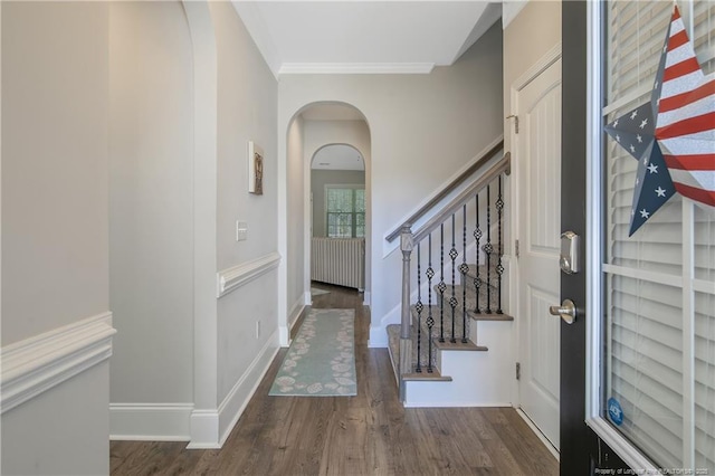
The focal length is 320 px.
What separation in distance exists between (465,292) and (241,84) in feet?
7.28

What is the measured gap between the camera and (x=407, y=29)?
2.56 meters

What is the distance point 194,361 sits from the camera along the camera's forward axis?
5.78 feet

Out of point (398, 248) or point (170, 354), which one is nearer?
point (170, 354)

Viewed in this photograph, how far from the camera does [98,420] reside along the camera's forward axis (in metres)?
0.88

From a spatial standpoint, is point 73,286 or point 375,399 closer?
point 73,286

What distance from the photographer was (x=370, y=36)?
8.68 ft

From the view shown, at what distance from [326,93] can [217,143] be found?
1753mm

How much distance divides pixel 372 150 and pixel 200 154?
183 cm

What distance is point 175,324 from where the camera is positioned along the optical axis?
5.95 feet

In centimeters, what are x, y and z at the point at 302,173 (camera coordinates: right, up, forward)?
(-81, 94, 473)

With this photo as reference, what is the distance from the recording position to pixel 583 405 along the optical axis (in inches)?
32.1

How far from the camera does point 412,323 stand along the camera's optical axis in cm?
288

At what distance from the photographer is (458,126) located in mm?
3232

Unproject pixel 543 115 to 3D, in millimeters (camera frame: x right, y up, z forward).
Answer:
(1020, 671, 1780)

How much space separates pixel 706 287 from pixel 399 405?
1886 mm

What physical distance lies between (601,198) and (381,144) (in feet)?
8.51

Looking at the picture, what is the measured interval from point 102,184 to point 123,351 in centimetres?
136

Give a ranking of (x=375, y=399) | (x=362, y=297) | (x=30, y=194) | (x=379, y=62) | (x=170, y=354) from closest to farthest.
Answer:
(x=30, y=194), (x=170, y=354), (x=375, y=399), (x=379, y=62), (x=362, y=297)

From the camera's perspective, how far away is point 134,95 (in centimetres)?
177

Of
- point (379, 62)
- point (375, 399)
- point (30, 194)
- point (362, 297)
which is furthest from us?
point (362, 297)

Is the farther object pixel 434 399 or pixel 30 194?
pixel 434 399

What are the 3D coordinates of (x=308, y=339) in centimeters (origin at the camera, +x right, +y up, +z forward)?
(-51, -105, 339)
